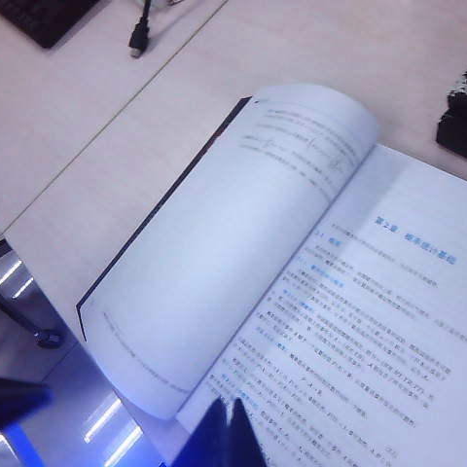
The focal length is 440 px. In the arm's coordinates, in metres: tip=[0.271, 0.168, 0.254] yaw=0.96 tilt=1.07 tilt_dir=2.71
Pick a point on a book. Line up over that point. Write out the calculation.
Book: at (318, 277)
Where the gripper would land: (370, 449)
Gap right in the picture ≈ -0.026 m
Gap up in the picture ≈ 0.111 m
Picture right, in the arm's axes = (cos(yaw), sin(yaw)) = (cos(0.96), sin(0.96)) = (0.574, 0.819)
Picture up, in the arm's axes = (-sin(yaw), cos(yaw)) = (-0.819, 0.574)
Move = gap right * picture right + gap up * picture up = -0.026 * (0.574, 0.819) + 0.111 * (-0.819, 0.574) = (-0.106, 0.042) m
New position = tip + move = (0.271, 0.168) + (-0.106, 0.042) = (0.165, 0.210) m
Length of the move = sqrt((-0.106)^2 + 0.042^2) = 0.114 m
Lined up before the move (within 0.02 m)? 0.114 >= 0.02, so no
